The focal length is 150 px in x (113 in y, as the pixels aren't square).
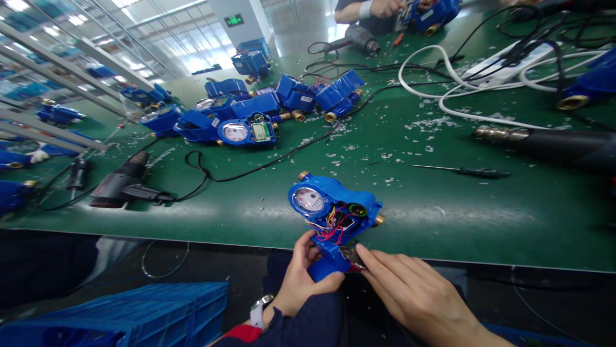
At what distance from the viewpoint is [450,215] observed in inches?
10.70

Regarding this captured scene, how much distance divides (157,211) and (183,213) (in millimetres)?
95

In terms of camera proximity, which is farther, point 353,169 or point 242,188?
point 242,188

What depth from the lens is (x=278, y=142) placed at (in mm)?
470

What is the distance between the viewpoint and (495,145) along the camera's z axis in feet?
1.056

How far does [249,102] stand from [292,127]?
0.151 meters

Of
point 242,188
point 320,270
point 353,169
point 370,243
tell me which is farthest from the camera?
point 242,188

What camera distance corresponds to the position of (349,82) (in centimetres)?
40.2

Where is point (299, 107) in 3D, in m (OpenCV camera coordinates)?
(-0.017, -0.278, 0.463)

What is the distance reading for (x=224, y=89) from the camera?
1.797 ft

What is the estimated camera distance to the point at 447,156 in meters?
0.331

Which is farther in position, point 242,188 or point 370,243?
point 242,188

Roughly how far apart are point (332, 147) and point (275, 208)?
0.254 metres

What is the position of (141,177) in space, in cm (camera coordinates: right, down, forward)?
(-54.1, 0.7, 49.4)

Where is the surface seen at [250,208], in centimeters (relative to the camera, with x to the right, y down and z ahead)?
(-13.4, 10.6, 36.3)

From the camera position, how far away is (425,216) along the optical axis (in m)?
0.279

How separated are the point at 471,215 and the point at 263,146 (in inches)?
20.53

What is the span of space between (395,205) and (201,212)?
45.9 cm

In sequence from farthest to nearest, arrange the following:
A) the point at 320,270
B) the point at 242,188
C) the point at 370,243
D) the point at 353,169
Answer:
the point at 242,188 > the point at 353,169 > the point at 370,243 > the point at 320,270

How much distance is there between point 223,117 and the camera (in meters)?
0.473

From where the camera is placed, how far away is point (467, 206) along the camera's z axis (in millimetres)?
275

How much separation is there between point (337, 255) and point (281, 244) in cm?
14.4

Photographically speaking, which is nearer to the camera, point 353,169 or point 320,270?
point 320,270
